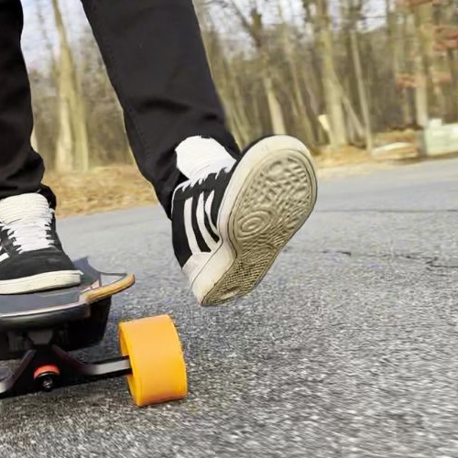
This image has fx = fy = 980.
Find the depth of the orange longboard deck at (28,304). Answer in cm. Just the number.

109.7

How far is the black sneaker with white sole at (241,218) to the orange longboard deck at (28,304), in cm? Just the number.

25.9

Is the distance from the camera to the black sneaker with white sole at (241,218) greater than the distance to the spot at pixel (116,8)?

nope

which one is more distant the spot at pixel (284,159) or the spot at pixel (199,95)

spot at pixel (199,95)

